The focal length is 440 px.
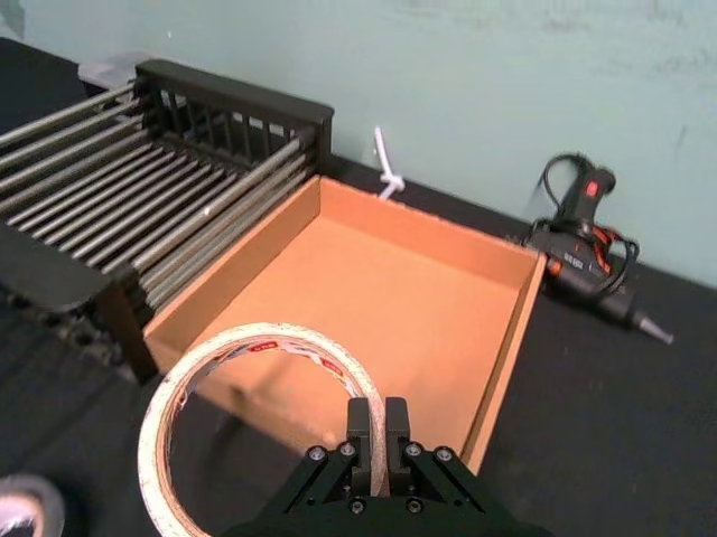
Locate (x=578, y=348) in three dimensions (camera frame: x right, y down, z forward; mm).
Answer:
(155, 52, 313)

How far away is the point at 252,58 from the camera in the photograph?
486 mm

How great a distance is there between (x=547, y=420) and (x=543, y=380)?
29mm

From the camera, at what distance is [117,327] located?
0.771 feet

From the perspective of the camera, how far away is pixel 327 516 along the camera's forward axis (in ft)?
0.385

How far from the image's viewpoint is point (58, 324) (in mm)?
299

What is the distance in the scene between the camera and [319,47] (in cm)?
43.5

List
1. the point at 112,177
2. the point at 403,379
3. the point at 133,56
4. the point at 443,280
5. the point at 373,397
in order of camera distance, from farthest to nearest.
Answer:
the point at 133,56 → the point at 112,177 → the point at 443,280 → the point at 403,379 → the point at 373,397

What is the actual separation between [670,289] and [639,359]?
0.306ft

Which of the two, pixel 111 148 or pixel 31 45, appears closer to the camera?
pixel 111 148

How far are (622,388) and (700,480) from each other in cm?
6.2

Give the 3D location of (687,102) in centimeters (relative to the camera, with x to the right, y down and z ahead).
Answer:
(23.1, -12.3, 31.0)

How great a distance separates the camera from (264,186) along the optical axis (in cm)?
32.8

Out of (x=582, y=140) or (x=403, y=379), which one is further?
(x=582, y=140)

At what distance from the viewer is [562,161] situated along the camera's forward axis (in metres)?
0.379

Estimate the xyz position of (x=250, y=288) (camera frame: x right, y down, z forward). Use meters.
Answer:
(-0.085, 0.010, 0.337)

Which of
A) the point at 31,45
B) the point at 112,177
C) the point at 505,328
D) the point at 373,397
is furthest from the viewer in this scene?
the point at 31,45

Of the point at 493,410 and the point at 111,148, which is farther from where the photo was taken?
the point at 111,148

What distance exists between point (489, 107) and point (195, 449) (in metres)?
0.347

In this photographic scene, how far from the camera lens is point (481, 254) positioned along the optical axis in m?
0.346

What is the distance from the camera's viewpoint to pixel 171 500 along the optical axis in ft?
0.522

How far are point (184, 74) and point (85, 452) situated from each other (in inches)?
13.15

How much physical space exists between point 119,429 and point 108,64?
460 mm
